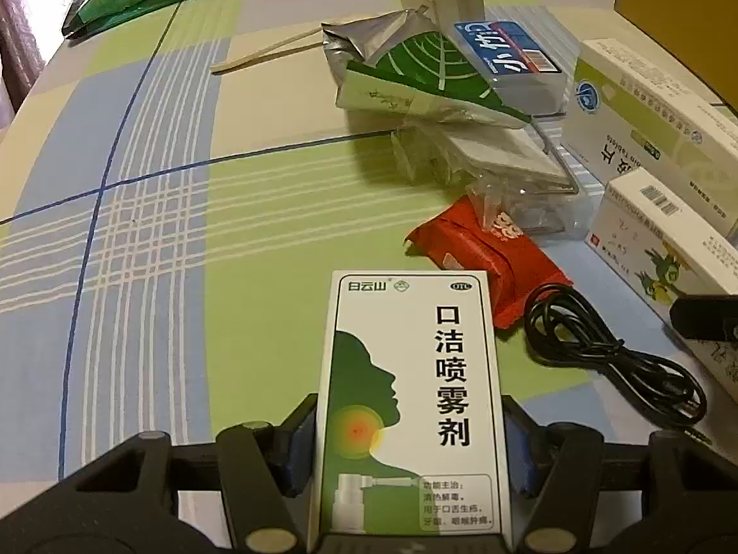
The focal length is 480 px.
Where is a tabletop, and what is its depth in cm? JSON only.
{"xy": [115, 237], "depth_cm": 21.9}
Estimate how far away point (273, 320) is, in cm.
19.4
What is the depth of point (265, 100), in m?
0.285
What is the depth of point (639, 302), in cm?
20.0
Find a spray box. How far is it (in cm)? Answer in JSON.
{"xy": [411, 398], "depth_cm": 13.5}
